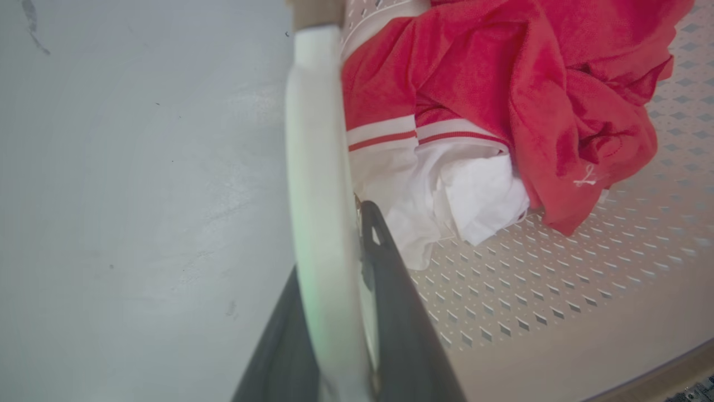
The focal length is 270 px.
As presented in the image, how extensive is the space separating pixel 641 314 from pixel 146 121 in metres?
0.376

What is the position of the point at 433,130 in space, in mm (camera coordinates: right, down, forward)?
(52, -41, 182)

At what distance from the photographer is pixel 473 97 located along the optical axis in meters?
0.170

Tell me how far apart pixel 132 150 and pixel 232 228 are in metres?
0.101

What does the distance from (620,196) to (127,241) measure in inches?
17.77

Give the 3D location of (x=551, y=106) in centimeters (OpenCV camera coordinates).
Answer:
(11.7, -5.1, 16.0)

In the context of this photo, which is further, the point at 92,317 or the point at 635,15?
the point at 92,317

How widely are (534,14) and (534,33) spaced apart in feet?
0.033

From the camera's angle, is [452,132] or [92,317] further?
[92,317]

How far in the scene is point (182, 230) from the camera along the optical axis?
0.239 meters

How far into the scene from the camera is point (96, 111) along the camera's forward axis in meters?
0.204

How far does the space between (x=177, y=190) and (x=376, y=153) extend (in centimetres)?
17.5

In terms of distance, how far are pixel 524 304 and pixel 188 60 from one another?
11.74 inches

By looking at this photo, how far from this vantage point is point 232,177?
0.232m

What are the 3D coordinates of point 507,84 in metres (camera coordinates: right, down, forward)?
(0.091, -0.065, 0.161)

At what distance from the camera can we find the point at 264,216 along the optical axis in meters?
0.243

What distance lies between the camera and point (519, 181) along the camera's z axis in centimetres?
18.5

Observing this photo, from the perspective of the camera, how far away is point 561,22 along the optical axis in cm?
15.5

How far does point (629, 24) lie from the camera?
155mm

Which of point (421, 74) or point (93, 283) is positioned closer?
point (421, 74)

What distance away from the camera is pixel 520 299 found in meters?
0.190
